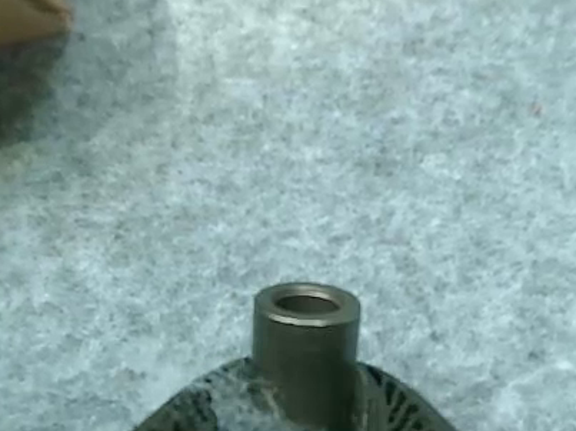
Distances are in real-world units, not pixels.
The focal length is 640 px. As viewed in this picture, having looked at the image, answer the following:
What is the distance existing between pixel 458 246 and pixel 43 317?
0.097 meters

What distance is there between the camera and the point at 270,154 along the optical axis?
0.479 feet

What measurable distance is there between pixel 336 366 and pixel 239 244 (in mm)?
51

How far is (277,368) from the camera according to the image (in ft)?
0.341

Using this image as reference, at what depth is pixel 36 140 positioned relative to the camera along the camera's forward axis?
0.154m

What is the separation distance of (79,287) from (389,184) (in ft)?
0.246

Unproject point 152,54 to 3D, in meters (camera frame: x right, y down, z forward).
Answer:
(-0.030, -0.036, 0.150)

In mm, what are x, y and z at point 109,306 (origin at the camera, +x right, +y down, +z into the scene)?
(-41, 21, 151)

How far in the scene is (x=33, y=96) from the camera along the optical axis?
154 millimetres

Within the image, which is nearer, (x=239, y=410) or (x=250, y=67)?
(x=239, y=410)

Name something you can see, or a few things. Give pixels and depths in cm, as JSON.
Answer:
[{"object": "dark sleeve", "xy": [306, 328], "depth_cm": 10.1}]

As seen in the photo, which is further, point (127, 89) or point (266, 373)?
point (127, 89)

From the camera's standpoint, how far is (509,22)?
0.139 metres

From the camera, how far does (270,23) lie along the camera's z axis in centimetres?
14.6

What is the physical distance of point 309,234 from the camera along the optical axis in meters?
0.145

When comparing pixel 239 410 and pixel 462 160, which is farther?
pixel 462 160

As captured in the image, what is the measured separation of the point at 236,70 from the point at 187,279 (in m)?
0.048

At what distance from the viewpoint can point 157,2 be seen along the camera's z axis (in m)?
0.149
